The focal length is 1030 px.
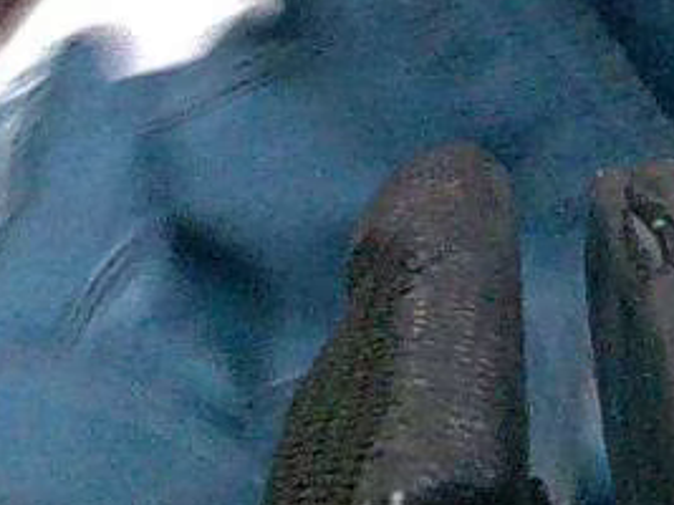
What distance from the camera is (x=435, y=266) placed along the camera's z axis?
7.2 cm

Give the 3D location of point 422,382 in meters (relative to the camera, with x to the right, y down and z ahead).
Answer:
(0.005, 0.008, 0.064)

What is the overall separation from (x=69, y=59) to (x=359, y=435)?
387 millimetres

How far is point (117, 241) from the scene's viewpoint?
11.40 inches

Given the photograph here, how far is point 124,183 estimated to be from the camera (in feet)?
1.006

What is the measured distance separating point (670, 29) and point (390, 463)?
154mm

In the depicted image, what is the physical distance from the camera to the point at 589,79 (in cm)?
19.9

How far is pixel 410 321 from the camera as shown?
6.8 centimetres

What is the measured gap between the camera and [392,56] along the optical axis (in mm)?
227

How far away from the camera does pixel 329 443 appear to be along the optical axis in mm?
64

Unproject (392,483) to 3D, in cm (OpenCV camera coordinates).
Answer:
(0.3, 1.3, 6.0)

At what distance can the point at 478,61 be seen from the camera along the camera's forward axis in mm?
210

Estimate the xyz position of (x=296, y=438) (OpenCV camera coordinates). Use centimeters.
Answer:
(-0.2, 1.2, 6.7)

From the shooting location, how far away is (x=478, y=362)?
6.6 centimetres
